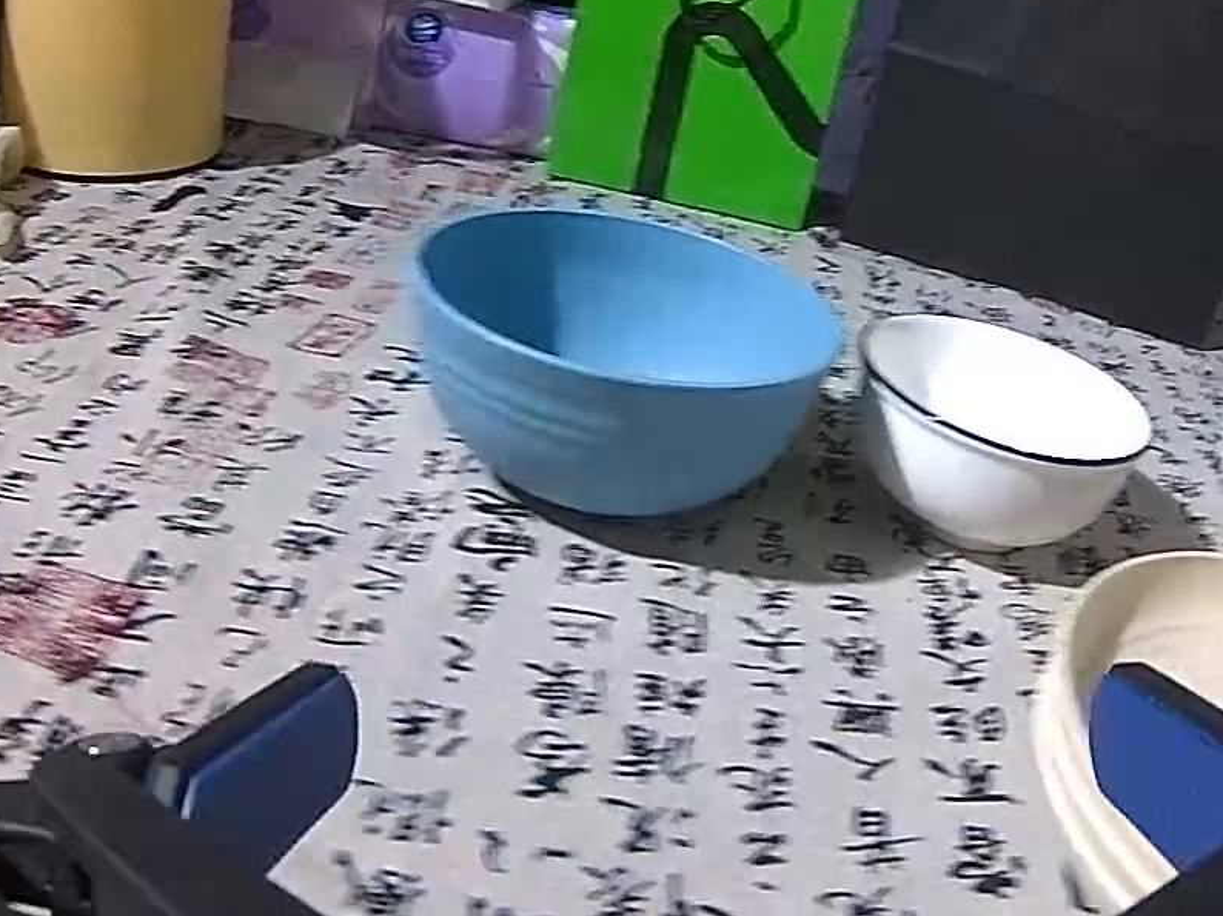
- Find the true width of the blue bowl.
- Around 126 mm
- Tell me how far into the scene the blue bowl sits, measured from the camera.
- Around 331 mm
